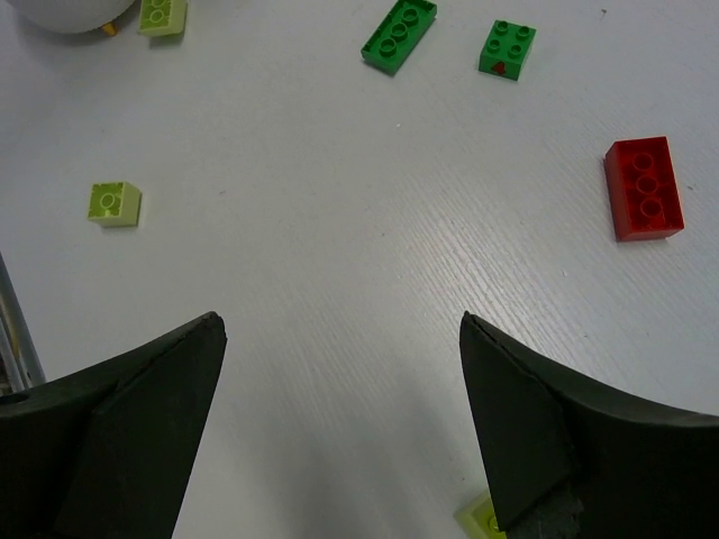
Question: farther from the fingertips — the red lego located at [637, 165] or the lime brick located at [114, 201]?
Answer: the lime brick

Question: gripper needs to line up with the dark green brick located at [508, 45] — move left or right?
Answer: right

